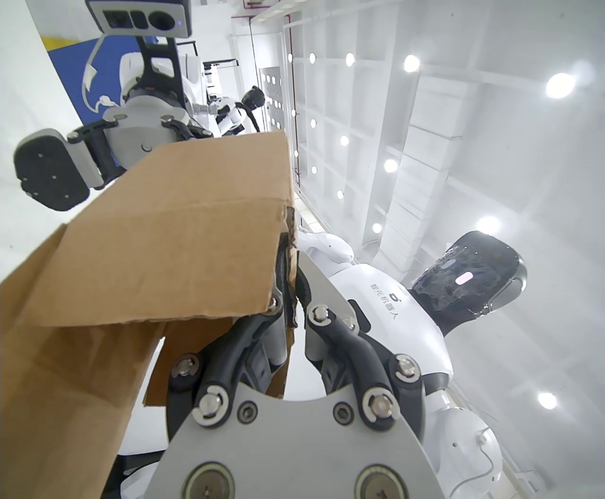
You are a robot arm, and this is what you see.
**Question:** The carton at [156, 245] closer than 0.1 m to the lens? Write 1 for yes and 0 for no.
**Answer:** 1

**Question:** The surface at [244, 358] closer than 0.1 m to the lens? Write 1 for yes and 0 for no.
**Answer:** 1

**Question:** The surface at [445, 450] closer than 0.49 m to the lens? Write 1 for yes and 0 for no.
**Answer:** 1

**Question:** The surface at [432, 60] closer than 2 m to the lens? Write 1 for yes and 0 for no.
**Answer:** 0

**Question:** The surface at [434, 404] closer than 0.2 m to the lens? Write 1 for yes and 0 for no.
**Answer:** 0

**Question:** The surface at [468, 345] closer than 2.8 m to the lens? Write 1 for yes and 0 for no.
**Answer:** 0

